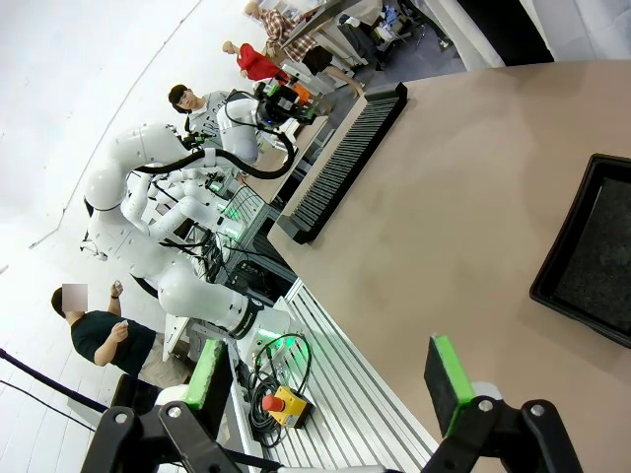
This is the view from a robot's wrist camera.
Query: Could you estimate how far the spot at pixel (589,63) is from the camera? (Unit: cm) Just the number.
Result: 39.1
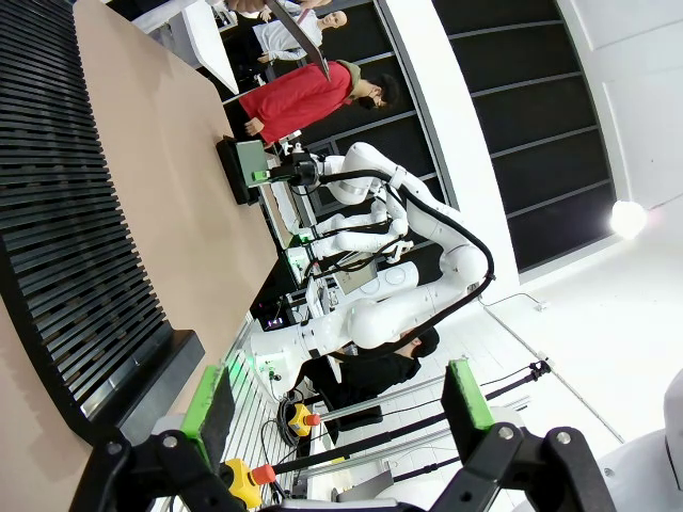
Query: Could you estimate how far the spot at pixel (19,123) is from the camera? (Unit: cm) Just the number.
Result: 21.1
